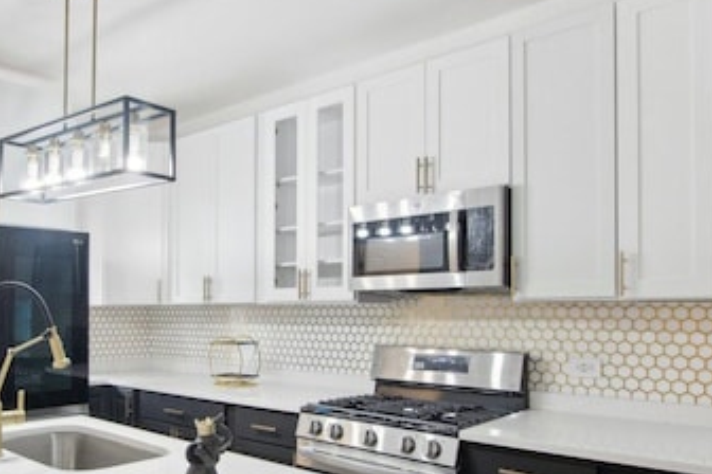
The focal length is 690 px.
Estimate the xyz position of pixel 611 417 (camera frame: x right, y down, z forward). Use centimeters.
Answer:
(96, 71, 280)

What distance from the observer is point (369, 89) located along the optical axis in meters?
3.23

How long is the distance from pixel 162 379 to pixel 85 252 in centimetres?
97

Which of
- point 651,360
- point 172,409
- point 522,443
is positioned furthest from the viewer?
point 172,409

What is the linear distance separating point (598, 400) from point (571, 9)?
152 centimetres

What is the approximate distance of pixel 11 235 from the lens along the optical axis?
3.13m

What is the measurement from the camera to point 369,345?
3539 millimetres

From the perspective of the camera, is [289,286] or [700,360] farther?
[289,286]

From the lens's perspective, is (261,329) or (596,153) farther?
(261,329)

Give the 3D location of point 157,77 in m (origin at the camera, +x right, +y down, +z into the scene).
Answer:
(-1.06, -0.85, 3.62)

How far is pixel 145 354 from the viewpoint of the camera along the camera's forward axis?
467 cm

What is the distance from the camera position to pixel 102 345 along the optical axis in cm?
440

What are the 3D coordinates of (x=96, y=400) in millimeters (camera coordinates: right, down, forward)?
(-1569, 993, 3920)

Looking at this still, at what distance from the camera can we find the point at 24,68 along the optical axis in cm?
347

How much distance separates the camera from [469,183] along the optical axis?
291 cm

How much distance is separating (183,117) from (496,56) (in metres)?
2.23

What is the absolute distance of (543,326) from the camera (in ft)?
9.91

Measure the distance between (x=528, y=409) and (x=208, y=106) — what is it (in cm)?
253

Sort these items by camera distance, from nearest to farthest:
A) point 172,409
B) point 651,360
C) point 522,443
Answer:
1. point 522,443
2. point 651,360
3. point 172,409

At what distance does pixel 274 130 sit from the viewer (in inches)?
141

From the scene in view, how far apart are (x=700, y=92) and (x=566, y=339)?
1.04m

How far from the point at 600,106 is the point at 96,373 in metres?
3.34

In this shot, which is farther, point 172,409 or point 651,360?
point 172,409
